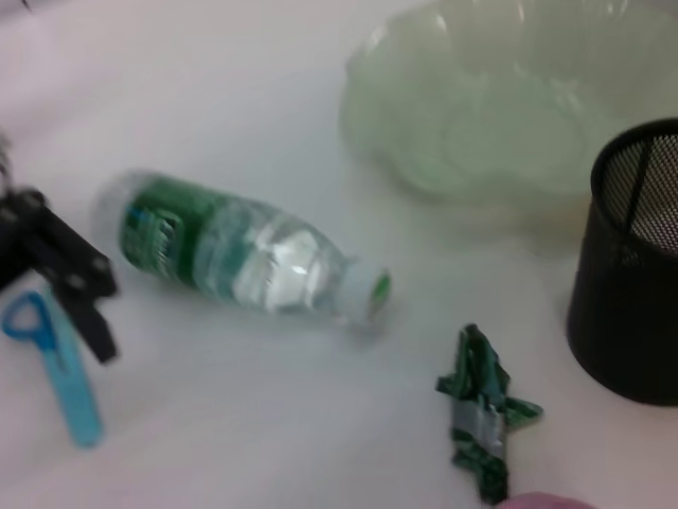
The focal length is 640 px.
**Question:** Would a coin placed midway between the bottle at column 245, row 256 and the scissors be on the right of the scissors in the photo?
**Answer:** yes

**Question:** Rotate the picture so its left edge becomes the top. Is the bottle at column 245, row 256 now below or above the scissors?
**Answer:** below

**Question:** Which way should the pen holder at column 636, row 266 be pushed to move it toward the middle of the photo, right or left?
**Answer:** left

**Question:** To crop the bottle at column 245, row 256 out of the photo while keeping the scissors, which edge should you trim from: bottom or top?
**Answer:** top

